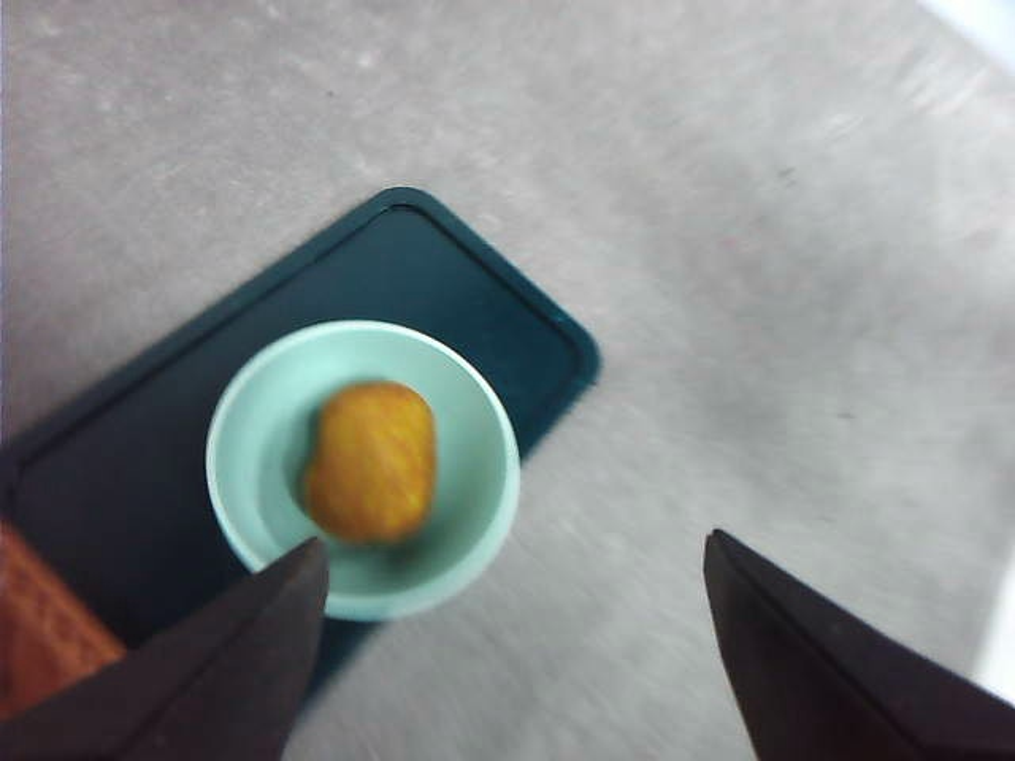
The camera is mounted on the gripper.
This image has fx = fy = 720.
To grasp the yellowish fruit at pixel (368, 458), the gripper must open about 5.5 cm.
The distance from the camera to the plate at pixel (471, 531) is 30.4 cm.
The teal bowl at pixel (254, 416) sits 30.5 cm from the camera.
